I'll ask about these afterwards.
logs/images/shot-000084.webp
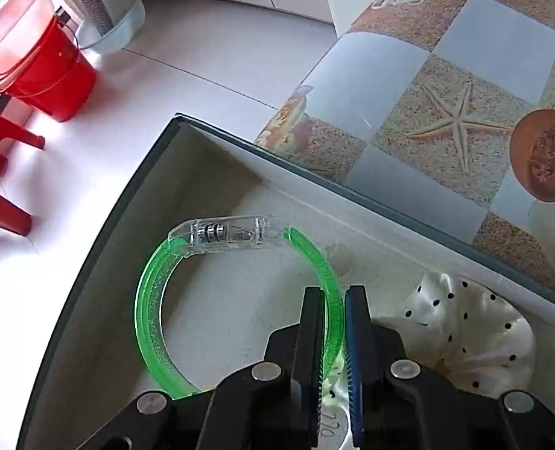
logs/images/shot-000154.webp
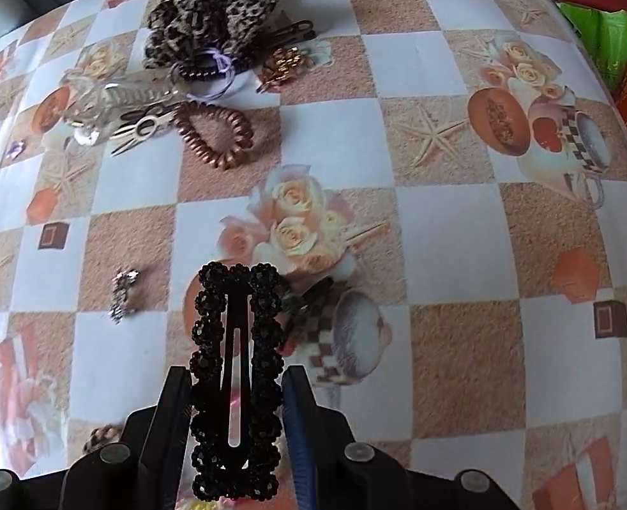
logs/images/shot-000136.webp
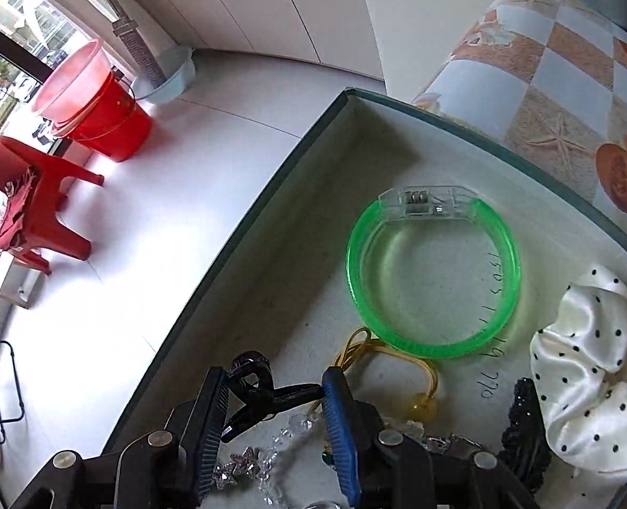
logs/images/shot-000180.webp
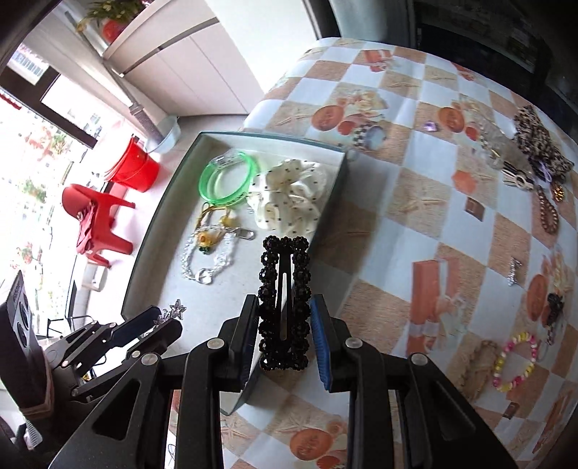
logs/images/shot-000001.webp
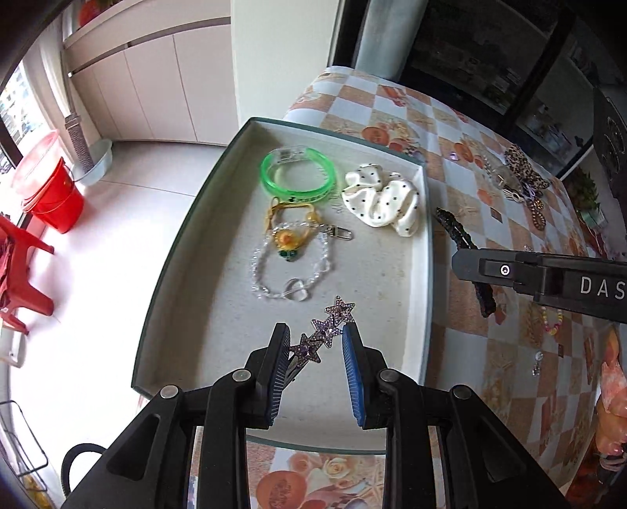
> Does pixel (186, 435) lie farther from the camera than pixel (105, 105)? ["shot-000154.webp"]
No.
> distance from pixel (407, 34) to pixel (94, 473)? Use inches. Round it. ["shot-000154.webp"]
12 inches.
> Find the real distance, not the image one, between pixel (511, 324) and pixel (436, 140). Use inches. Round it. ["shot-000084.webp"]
4 inches.
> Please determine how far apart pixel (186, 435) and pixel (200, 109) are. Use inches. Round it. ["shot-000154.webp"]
8 inches.
